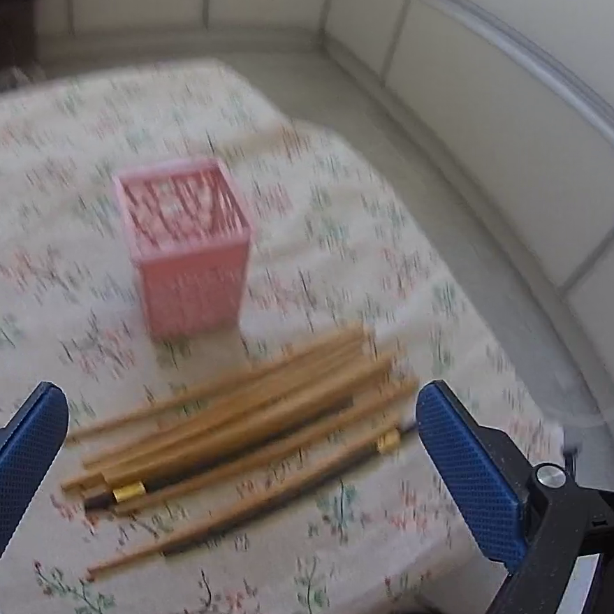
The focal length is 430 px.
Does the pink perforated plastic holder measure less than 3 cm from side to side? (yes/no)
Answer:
No.
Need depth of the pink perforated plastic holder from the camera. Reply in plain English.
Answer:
The camera's distance to the pink perforated plastic holder comes out to 25.3 cm.
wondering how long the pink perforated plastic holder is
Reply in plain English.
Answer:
Taking its longest dimension, the pink perforated plastic holder measures about 12.2 cm.
